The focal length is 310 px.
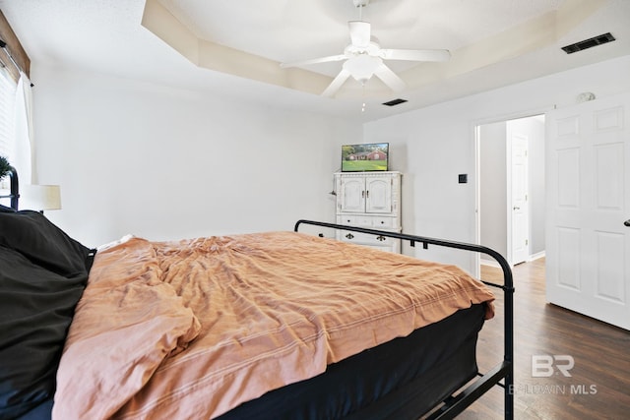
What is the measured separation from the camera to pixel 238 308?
1046 mm

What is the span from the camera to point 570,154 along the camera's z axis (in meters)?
2.80

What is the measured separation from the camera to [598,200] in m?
2.62

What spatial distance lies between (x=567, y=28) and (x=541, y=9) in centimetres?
24

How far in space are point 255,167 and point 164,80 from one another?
1.40 metres

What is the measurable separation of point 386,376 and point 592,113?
3.01 meters

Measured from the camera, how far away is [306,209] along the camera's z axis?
4.52 meters

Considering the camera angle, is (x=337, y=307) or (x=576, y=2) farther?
(x=576, y=2)

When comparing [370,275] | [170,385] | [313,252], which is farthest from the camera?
[313,252]

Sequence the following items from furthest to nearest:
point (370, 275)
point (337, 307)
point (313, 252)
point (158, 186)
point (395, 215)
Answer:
point (395, 215), point (158, 186), point (313, 252), point (370, 275), point (337, 307)

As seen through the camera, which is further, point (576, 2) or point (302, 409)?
point (576, 2)

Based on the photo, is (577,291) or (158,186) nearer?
(577,291)

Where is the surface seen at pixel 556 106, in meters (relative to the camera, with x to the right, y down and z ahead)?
(2.40, -1.03, 3.04)

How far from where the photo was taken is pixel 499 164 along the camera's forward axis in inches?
181

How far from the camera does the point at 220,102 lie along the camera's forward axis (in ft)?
12.3

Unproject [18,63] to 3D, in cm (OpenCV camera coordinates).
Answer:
(-229, -113, 235)

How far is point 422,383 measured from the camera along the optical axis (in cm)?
121

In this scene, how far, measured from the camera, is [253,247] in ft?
6.87

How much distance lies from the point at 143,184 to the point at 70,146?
0.70m

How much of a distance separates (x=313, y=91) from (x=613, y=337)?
3552 millimetres

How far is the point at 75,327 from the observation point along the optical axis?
2.60 feet

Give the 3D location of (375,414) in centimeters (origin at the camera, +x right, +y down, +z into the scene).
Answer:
(21, 71, 106)

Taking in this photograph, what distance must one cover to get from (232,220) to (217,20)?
86.5 inches
